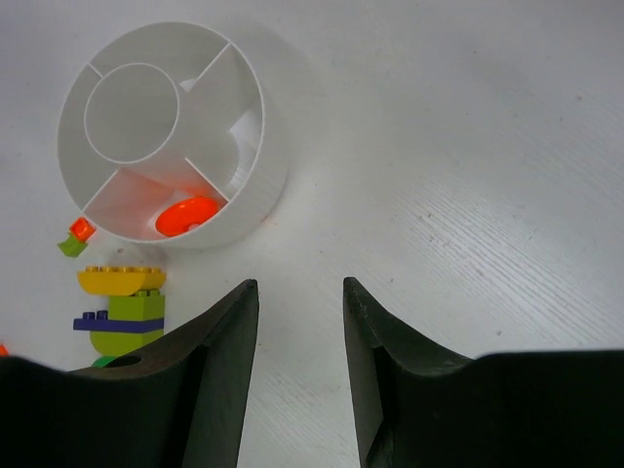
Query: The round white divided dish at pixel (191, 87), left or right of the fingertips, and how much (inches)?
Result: Left 2.8 inches
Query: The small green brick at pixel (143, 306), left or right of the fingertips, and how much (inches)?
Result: Left 5.1 inches
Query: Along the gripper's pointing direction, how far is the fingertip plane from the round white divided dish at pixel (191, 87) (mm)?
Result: Around 145 millimeters
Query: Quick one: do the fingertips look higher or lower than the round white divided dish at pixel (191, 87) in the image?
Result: Lower
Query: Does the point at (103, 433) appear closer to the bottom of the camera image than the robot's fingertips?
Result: Yes
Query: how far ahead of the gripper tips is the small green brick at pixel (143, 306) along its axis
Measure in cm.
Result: Around 7.3 centimeters
